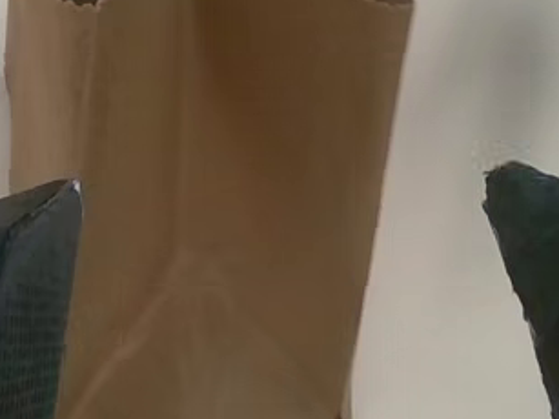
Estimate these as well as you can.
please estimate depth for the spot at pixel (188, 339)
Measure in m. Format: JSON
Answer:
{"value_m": 0.209}
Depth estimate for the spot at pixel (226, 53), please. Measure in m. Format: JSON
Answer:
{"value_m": 0.165}
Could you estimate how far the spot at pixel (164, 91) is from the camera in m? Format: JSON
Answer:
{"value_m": 0.162}
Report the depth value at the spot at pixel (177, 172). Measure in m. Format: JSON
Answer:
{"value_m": 0.183}
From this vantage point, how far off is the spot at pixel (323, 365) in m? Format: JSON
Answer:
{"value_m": 0.221}
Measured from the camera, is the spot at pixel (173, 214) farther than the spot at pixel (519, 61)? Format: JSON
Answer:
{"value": false}
